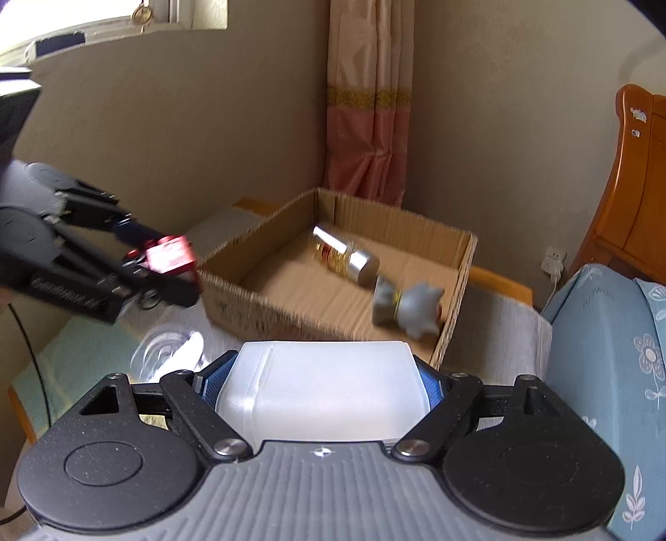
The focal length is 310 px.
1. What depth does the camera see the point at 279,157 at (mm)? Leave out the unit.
747
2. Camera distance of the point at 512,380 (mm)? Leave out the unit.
292
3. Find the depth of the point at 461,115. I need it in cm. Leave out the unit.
85.2
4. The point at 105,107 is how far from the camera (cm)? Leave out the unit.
31.8
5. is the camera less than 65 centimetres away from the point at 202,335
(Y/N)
Y
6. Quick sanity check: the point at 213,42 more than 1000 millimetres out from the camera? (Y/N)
N
